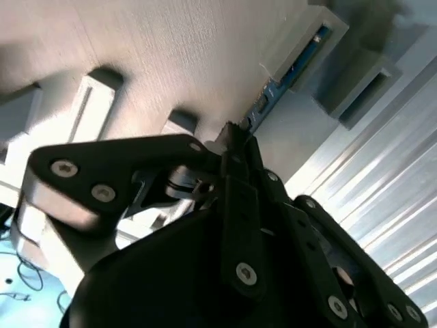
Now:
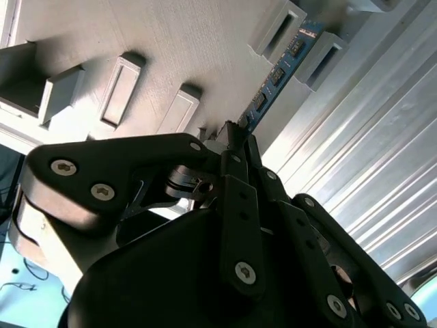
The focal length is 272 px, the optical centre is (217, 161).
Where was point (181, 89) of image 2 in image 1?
[170, 117]
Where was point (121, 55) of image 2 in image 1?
[90, 73]
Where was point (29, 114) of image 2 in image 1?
out of view
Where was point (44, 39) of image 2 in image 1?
out of view
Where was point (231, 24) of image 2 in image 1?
[238, 35]
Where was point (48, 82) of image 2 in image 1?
out of view
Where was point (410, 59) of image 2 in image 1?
out of view
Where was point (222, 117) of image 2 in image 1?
hidden
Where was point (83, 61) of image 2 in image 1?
[40, 78]
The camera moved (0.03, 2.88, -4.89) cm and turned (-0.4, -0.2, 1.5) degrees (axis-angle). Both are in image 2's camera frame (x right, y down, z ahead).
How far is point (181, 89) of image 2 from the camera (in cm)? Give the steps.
In image 1: (170, 117)
Lens distortion: small
Corrected for the turn = (170, 117) rotated by (0.4, 0.2, -1.5) degrees = (170, 116)
Disparity in y = 116 - 89 = 27 px
Pixels from centre = 116 - 161 = -45 px
Depth = (focal length * move down - pixels from centre * move ahead) / disparity = (272 * 2.88 - (-45) * (-4.89)) / 27 = (783.36 - 220.05) / 27 = 563.31 / 27 = 20.9 cm
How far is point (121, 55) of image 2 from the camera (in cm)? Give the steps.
In image 1: (90, 73)
Lens distortion: small
Corrected for the turn = (90, 73) rotated by (0.4, 0.2, -1.5) degrees = (89, 74)
Disparity in x = 89 - 121 = -32 px
Pixels from centre = 89 - 217 = -128 px
Depth = (focal length * move right - pixels from centre * move ahead) / disparity = (272 * 0.03 - (-128) * (-4.89)) / (-32) = (8.16 - 625.92) / (-32) = -617.76 / (-32) = 19.3 cm
